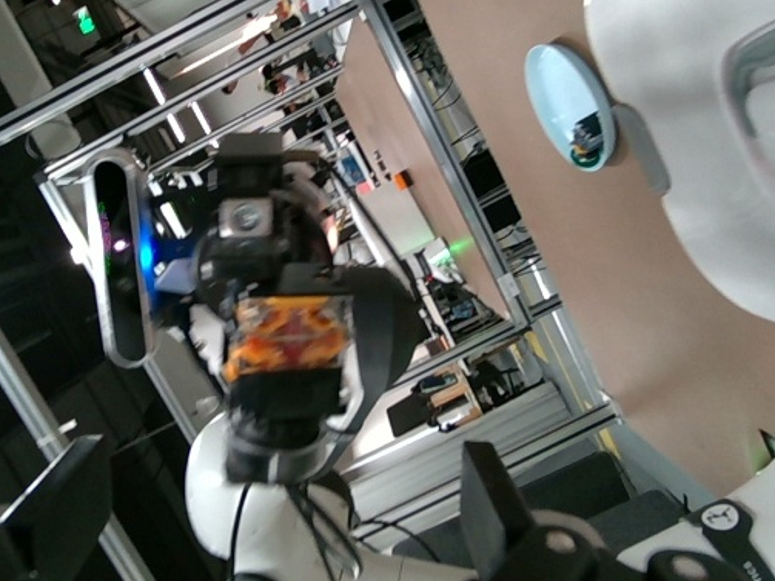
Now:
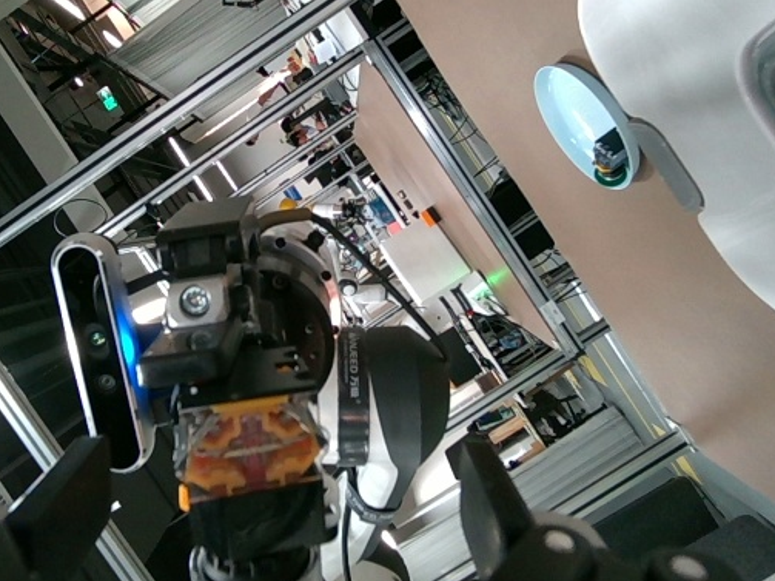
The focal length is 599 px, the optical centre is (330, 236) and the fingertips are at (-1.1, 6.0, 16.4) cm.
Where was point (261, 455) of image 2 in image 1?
[299, 342]
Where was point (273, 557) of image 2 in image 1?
[295, 422]
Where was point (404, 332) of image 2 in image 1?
[384, 273]
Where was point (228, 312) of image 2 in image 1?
[272, 228]
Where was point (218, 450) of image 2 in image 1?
[266, 334]
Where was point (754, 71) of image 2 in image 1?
[731, 73]
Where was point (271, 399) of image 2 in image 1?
[314, 299]
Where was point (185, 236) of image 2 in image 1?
[237, 162]
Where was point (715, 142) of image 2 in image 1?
[689, 133]
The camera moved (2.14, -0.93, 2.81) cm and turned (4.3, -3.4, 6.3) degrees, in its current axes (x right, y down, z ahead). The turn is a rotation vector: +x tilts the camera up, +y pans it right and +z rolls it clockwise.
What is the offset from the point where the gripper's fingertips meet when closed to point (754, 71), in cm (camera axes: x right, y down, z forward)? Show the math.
Match in image 1: (731, 73)
Lens distortion: small
Corrected for the turn = (731, 73) rotated by (-4.3, 3.4, -6.3) degrees = (757, 69)
Parallax in x = 757 − 754 = 3 px, too small to triangulate
Depth ≈ 22.8 cm
Right of the camera ≈ 16.4 cm
Down from the camera ≈ -6.4 cm
From the fingertips = (right, down, depth) − fingertips = (16.4, -6.4, 22.8) − (-1.1, 6.0, 16.4) = (17.5, -12.4, 6.4) cm
Between the fingers? no
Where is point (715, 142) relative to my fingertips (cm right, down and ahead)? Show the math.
Match in image 1: (689, 133)
Lens distortion: small
Corrected for the turn = (689, 133) rotated by (-4.3, 3.4, -6.3) degrees = (723, 134)
Parallax in x = 723 − 715 = 8 px, too small to triangulate
Depth ≈ 27.6 cm
Right of the camera ≈ 18.0 cm
Down from the camera ≈ -4.4 cm
From the fingertips = (right, down, depth) − fingertips = (18.0, -4.4, 27.6) − (-1.1, 6.0, 16.4) = (19.1, -10.4, 11.2) cm
Between the fingers? no
